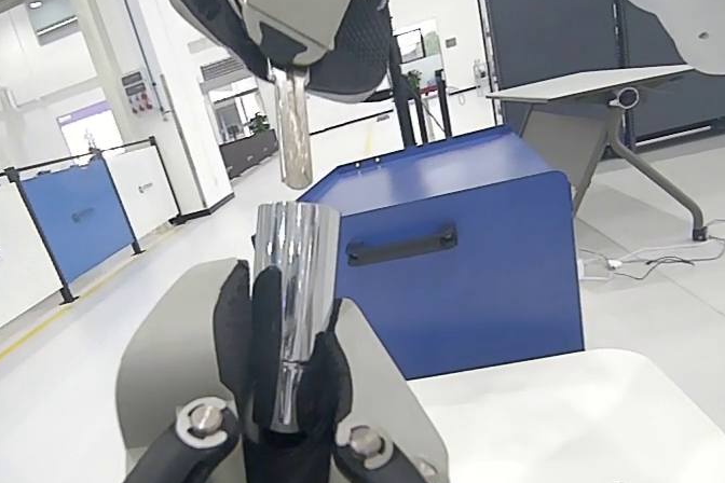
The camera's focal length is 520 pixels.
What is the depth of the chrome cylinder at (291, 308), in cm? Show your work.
Actual size ≈ 5.1 cm
Opposite edges: (282, 431), (299, 202)
Size in the image = √((299 − 282)² + (431 − 202)²) = 230 px
Distance = focal length × actual size ÷ size in the image = 520 × 5.1 ÷ 230 = 11.5 cm
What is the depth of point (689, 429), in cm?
45.8
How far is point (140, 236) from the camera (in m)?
6.092
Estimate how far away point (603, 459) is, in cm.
45.6
